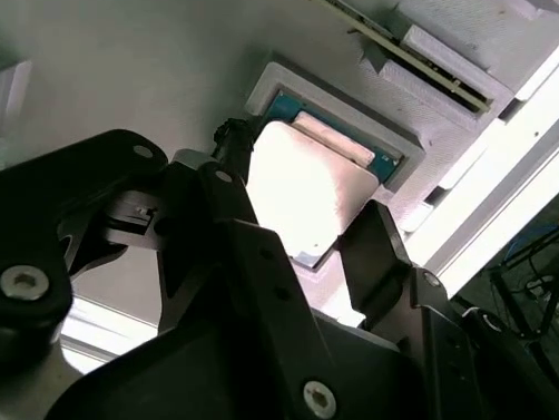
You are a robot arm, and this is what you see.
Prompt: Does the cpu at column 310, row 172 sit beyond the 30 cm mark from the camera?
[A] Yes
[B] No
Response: [B] No

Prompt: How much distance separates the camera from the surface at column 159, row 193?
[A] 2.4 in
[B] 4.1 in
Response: [B] 4.1 in

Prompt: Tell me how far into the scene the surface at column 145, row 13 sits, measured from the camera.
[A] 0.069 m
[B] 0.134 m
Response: [B] 0.134 m

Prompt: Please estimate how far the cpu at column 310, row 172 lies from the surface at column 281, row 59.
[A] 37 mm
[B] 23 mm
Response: [A] 37 mm

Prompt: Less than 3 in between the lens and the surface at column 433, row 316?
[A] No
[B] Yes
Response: [A] No

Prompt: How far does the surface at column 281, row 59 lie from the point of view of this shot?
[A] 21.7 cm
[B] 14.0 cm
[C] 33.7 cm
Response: [B] 14.0 cm

